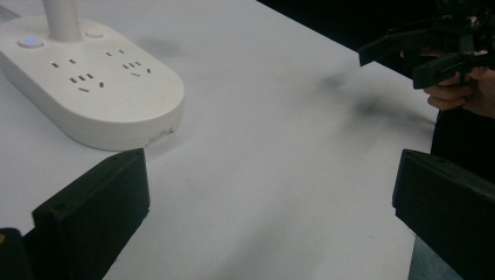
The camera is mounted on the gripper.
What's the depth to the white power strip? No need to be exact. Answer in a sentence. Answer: It's 192 mm away.
